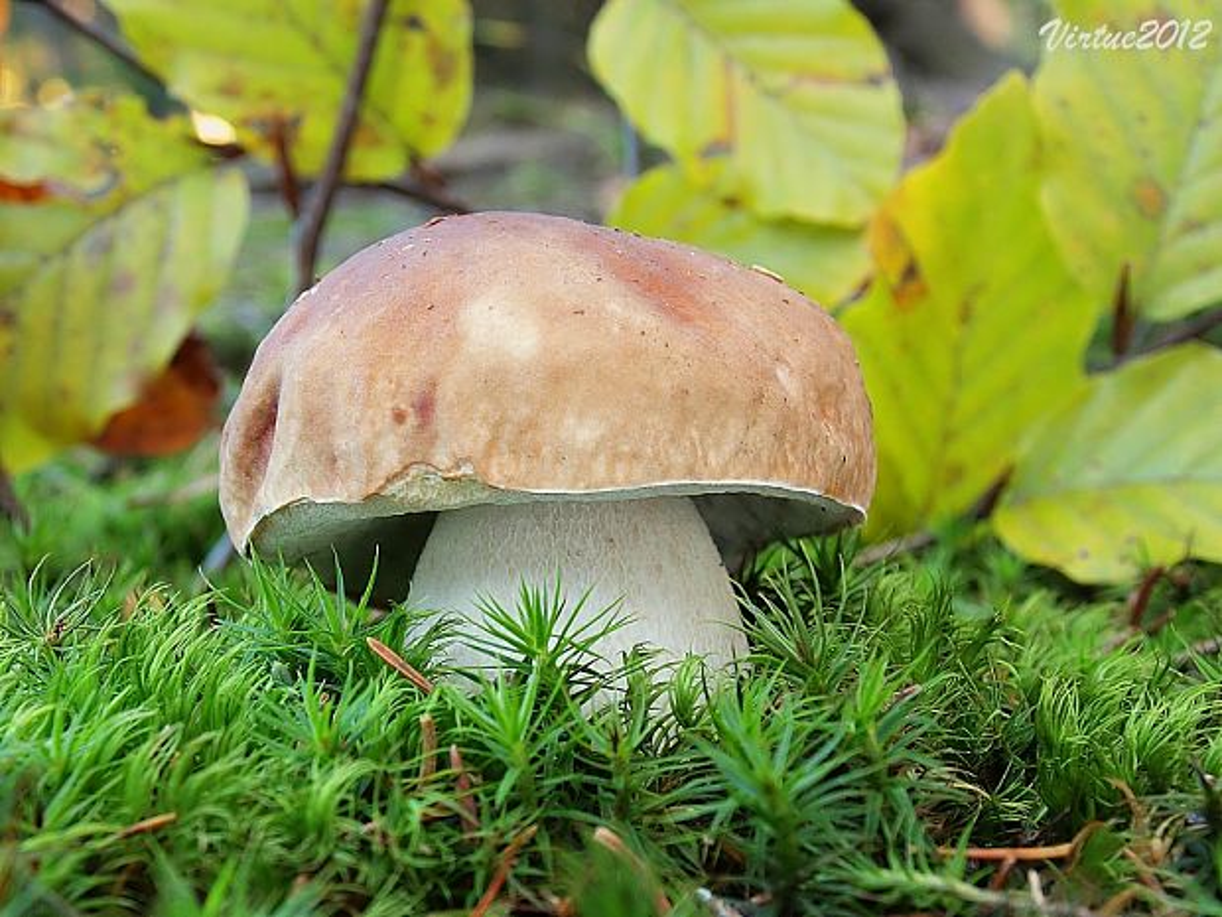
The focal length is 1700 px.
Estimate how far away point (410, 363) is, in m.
0.20
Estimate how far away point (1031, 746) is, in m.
0.22
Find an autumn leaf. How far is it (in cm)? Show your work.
Location: (966, 316)
Endpoints: (927, 525), (1006, 79)
Span in the image = √((1006 - 927)² + (525 - 79)²) = 453 px
True span ≈ 7.9 cm
Depth = focal length × true span / span in the image = 1700 × 7.9 / 453 = 29.6 cm
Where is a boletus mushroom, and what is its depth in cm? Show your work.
Location: (546, 426)
Endpoints: (233, 415), (872, 438)
Span in the image = √((872 - 233)² + (438 - 415)²) = 639 px
True span ≈ 7.8 cm
Depth = focal length × true span / span in the image = 1700 × 7.8 / 639 = 20.8 cm
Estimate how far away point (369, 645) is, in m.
0.21
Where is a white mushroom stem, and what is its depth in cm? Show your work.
Location: (590, 561)
Endpoints: (424, 549), (732, 588)
Span in the image = √((732 - 424)² + (588 - 549)²) = 310 px
True span ≈ 4.2 cm
Depth = focal length × true span / span in the image = 1700 × 4.2 / 310 = 23.0 cm
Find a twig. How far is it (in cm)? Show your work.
Location: (1025, 848)
Endpoints: (939, 852), (1102, 825)
Span in the image = √((1102 - 939)² + (852 - 825)²) = 165 px
True span ≈ 1.9 cm
Depth = focal length × true span / span in the image = 1700 × 1.9 / 165 = 19.6 cm
